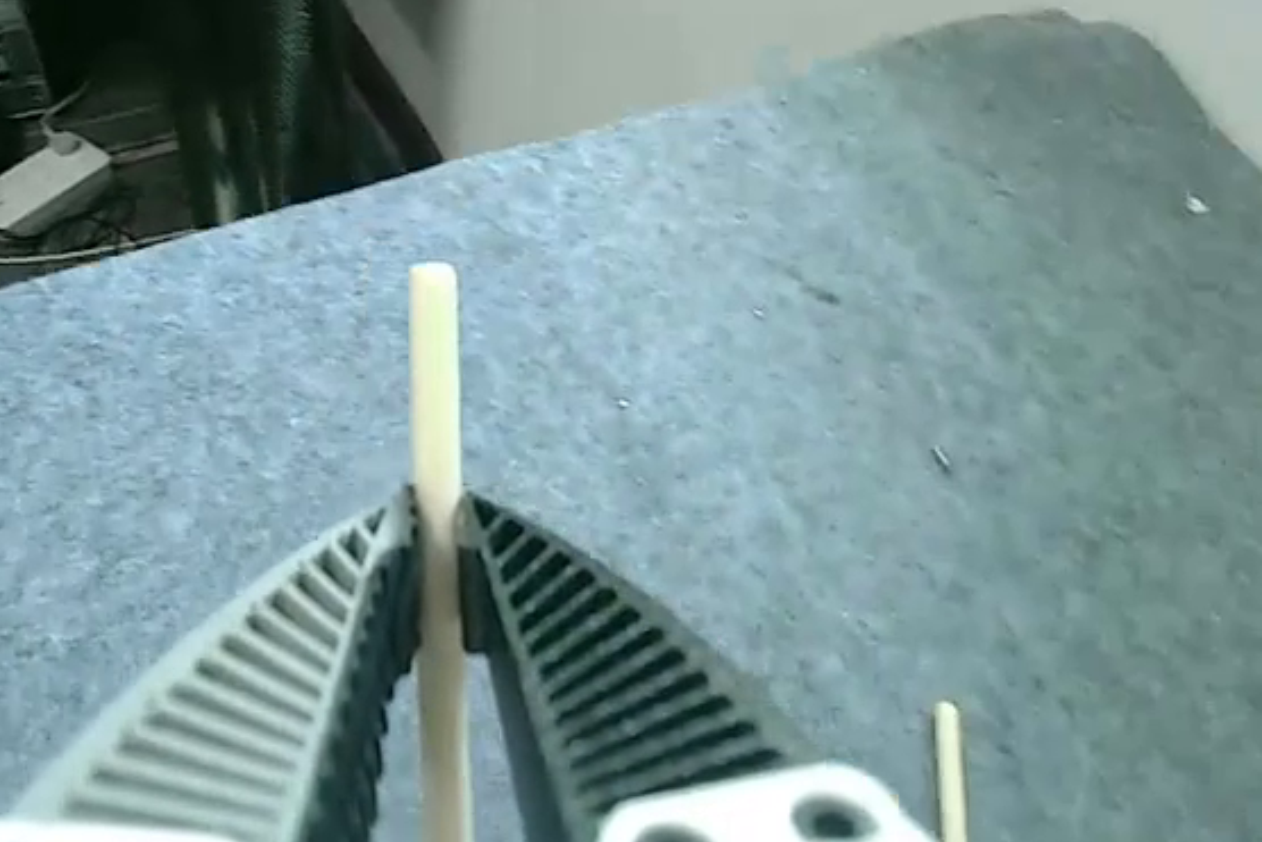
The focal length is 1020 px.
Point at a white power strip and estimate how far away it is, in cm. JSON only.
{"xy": [53, 182], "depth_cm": 126.5}
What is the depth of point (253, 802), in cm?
8.1
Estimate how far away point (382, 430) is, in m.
0.326
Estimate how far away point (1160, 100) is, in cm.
48.2
